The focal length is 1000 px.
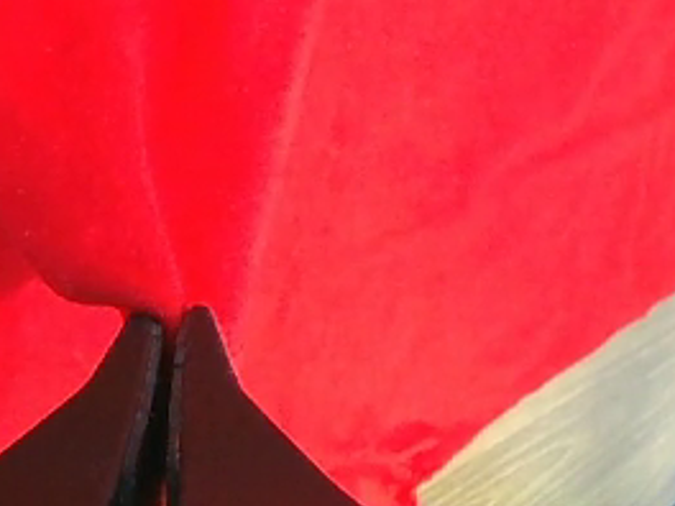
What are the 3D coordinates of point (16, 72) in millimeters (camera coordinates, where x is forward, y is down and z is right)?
(174, -32, -58)

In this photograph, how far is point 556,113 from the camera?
1.315ft

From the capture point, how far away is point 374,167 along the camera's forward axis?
12.70 inches

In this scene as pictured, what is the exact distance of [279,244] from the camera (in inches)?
11.86

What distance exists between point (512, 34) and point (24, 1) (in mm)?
215

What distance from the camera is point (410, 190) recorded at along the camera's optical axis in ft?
1.120

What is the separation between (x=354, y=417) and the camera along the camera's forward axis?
367 mm

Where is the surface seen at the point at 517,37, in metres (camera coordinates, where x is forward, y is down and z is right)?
(0.364, -0.077, 0.063)

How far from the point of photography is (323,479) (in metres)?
0.080

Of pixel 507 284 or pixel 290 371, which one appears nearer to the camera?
pixel 290 371

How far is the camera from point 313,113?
0.293 metres

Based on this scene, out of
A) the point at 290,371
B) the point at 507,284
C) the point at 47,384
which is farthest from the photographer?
the point at 507,284

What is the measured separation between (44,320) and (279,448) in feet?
0.542

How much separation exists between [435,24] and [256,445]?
0.253 m

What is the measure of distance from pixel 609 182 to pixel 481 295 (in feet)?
0.310

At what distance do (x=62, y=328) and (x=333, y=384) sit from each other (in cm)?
12.6

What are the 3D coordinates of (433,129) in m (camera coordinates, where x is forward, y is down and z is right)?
(0.340, -0.042, 0.031)

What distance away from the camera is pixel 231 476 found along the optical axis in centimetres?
8.3

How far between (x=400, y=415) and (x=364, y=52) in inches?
5.97

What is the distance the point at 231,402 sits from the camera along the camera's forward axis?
0.335ft

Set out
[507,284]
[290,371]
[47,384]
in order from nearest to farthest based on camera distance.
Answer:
[47,384] → [290,371] → [507,284]

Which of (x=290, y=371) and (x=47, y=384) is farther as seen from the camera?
(x=290, y=371)
